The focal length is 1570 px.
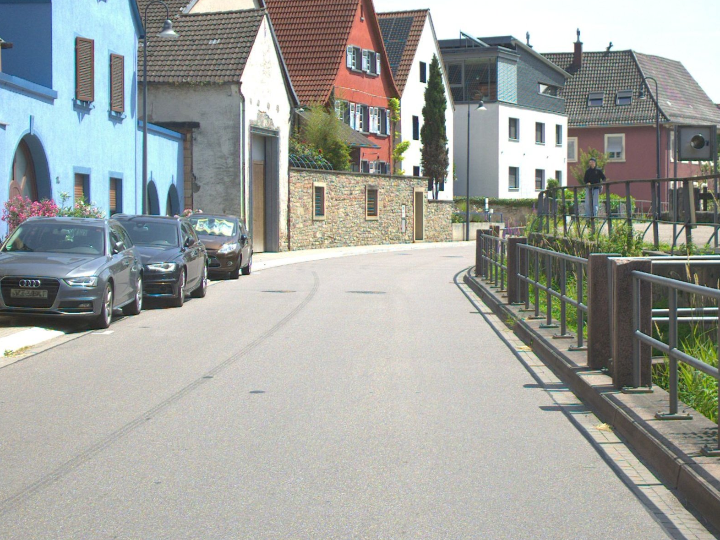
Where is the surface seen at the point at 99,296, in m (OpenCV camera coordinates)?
(-3.37, 0.34, 20.30)

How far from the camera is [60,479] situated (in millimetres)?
9558

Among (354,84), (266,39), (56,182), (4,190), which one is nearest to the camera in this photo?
(4,190)

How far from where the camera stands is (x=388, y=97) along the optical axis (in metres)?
71.2

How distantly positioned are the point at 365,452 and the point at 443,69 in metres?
67.9

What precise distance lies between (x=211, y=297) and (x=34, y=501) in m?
19.7

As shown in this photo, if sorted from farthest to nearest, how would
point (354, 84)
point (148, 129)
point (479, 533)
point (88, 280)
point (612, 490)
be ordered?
point (354, 84)
point (148, 129)
point (88, 280)
point (612, 490)
point (479, 533)

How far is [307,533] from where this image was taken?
8111 mm

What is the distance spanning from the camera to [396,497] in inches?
361

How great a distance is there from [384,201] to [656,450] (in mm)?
53955

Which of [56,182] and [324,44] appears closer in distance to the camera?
[56,182]

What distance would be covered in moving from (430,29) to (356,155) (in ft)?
57.0

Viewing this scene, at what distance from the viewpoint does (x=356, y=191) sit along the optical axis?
200 ft

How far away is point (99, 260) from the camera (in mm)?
20530

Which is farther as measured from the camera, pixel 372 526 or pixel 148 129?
pixel 148 129

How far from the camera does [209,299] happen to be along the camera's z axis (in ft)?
92.8

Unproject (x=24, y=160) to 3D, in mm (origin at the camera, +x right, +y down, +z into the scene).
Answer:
(-6530, -2107, 30547)

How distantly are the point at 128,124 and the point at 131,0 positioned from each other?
10.6ft

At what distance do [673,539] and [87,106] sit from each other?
95.4 feet

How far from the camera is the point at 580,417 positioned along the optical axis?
13.0 meters

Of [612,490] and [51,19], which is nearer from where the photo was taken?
[612,490]

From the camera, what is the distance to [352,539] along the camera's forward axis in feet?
26.4

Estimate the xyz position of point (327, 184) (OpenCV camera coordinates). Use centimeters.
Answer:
(-120, -315, 5794)
